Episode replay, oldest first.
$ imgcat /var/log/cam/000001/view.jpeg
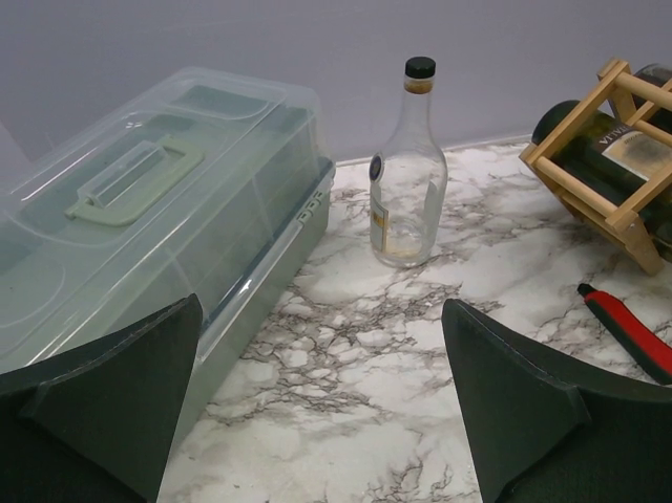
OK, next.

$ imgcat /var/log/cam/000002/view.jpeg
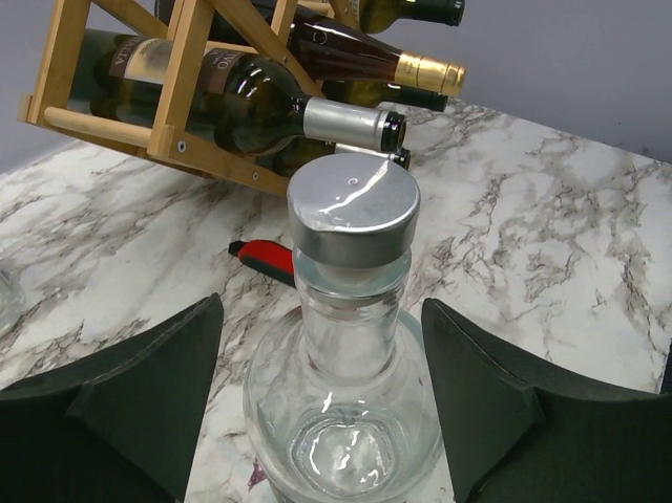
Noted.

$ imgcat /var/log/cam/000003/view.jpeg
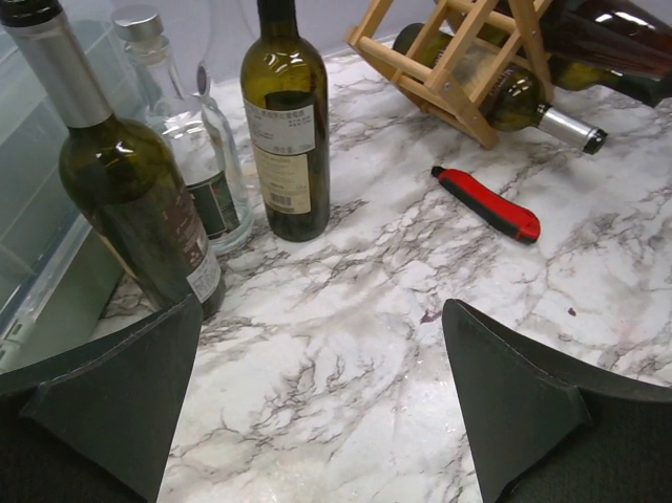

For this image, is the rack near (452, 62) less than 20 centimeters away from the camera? no
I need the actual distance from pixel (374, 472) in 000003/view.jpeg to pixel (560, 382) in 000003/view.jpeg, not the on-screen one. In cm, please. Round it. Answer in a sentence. They're about 30 centimeters apart.
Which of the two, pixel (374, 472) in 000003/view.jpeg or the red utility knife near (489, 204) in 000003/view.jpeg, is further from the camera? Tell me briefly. The red utility knife near (489, 204) in 000003/view.jpeg.
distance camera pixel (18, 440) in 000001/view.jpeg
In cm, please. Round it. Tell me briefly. Somewhere near 6 centimeters.
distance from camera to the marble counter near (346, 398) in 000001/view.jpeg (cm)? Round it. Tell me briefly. 43 centimeters, roughly.
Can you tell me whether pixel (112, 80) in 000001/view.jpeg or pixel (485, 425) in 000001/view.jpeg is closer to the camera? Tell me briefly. Pixel (485, 425) in 000001/view.jpeg.
